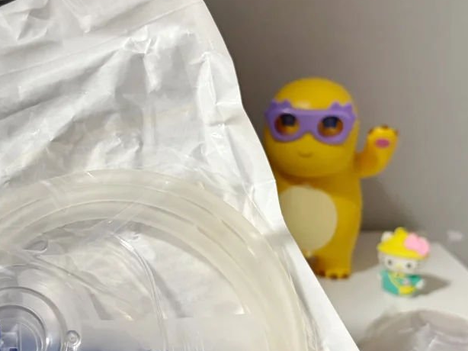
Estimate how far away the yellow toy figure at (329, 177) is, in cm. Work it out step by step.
Edge pixels: (329, 80), (329, 278)
Physical span ~ 15.0 cm
Span in pixels = 278 - 80 = 198 px
Focal length ~ 820 px
Distance = focal length * physical span / span in pixels = 820 * 15.0 / 198 = 62.1 cm
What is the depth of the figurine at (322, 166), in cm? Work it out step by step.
Edge pixels: (328, 79), (328, 278)
Physical span ~ 15.1 cm
Span in pixels = 278 - 79 = 199 px
Distance = focal length * physical span / span in pixels = 820 * 15.1 / 199 = 62.2 cm
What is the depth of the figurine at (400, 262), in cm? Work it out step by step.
Edge pixels: (403, 228), (403, 297)
Physical span ~ 5.0 cm
Span in pixels = 297 - 228 = 69 px
Distance = focal length * physical span / span in pixels = 820 * 5.0 / 69 = 59.4 cm
